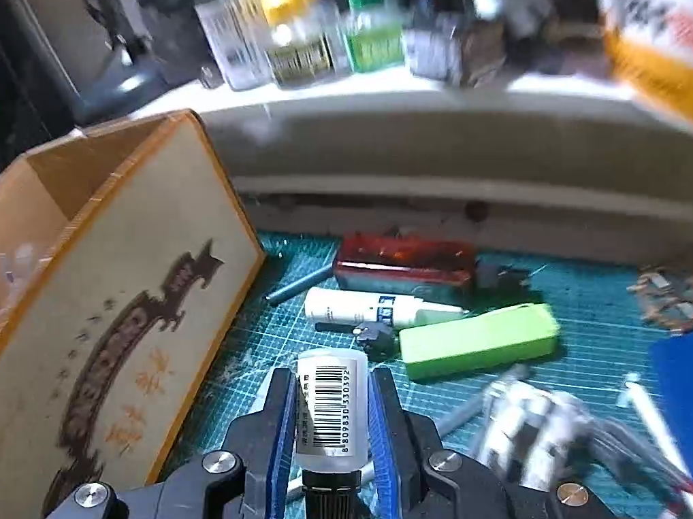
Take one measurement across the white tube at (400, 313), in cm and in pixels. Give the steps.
Real span ~ 10.8 cm
Edge pixels: (304, 305), (455, 319)
Apparent span = sqrt((455 - 304)**2 + (319 - 305)**2) = 152 px
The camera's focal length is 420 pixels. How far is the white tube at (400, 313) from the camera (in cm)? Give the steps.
Depth = focal length * real span / apparent span = 420 * 10.8 / 152 = 29.8 cm
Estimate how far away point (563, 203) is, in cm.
30.1
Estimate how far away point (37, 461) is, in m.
0.17
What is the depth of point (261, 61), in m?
0.26
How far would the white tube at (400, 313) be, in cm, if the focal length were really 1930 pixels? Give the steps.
Depth = focal length * real span / apparent span = 1930 * 10.8 / 152 = 137.1 cm
